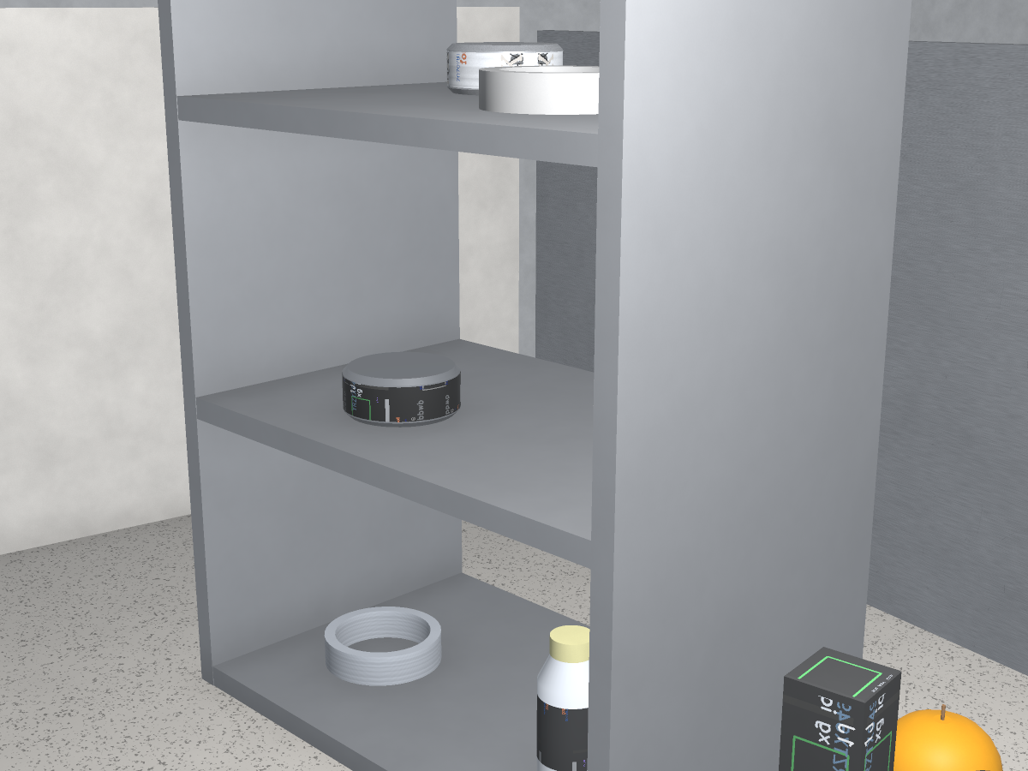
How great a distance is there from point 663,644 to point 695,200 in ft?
0.841

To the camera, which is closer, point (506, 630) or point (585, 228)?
point (506, 630)

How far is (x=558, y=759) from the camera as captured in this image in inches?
36.30

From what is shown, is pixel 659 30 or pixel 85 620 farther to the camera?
pixel 85 620

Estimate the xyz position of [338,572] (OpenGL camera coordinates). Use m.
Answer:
(-0.148, -0.159, -1.176)

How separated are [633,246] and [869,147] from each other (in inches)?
8.81

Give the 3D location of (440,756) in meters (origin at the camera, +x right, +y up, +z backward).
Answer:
(-0.051, -0.259, -0.971)

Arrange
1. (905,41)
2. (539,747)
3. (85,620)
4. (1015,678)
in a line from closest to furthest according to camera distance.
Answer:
1. (905,41)
2. (539,747)
3. (1015,678)
4. (85,620)

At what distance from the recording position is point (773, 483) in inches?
33.60

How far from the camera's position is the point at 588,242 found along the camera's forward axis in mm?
1595

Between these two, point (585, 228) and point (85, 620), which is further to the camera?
point (585, 228)

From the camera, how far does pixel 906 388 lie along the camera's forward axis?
1.245 m

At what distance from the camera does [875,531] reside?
1303mm

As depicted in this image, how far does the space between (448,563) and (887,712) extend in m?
0.636

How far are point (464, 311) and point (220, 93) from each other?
0.644 metres

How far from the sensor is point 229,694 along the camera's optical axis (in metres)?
1.091

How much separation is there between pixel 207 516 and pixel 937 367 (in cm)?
63.4

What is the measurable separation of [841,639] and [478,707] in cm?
27.4

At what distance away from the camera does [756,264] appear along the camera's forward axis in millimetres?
797

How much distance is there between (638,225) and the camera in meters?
0.717

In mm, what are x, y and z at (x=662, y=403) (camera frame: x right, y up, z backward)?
(81, -10, -760)

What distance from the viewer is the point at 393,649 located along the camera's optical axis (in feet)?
3.706

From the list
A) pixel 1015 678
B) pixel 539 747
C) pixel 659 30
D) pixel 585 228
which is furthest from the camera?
pixel 585 228
